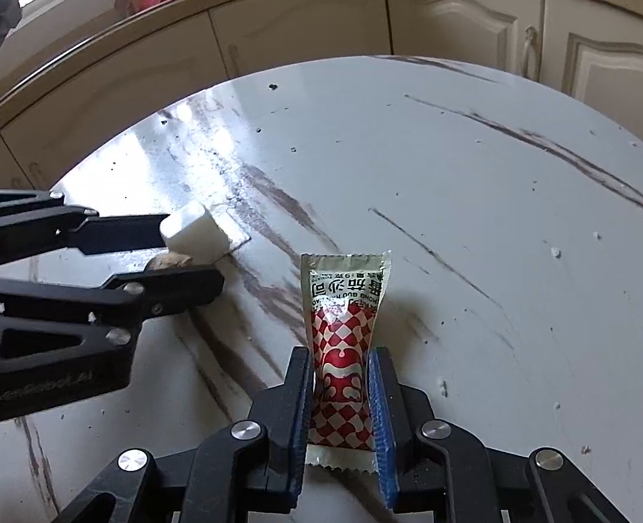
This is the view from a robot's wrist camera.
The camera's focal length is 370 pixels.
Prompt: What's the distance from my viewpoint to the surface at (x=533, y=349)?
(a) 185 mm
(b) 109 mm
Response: b

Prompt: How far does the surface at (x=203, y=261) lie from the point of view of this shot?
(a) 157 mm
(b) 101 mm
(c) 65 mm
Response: a

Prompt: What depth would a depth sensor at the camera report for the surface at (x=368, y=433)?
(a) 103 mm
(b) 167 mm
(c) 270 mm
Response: a

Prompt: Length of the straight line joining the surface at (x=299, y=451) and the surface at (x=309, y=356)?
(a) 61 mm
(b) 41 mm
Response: b

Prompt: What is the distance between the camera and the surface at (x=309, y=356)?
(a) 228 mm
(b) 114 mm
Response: b

